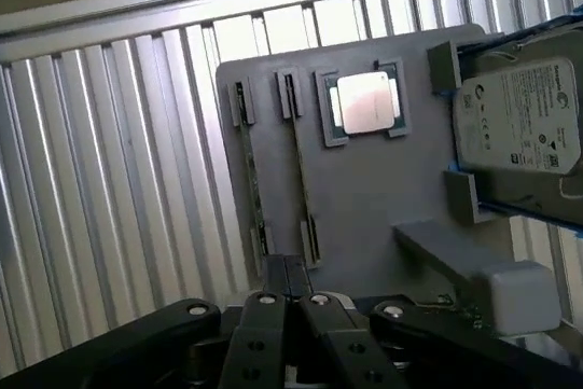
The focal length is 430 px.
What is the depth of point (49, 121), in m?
0.332
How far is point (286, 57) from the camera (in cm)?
32.3
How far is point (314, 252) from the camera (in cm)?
30.9
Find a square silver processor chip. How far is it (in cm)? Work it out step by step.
Position in the image: (364, 97)
Opposite edges: (357, 75), (367, 131)
Apparent size = sqrt((367 - 357)**2 + (131 - 75)**2) = 57 px
True size ~ 4.2 cm
Distance = focal length * true size / apparent size = 430 * 4.2 / 57 = 31.7 cm
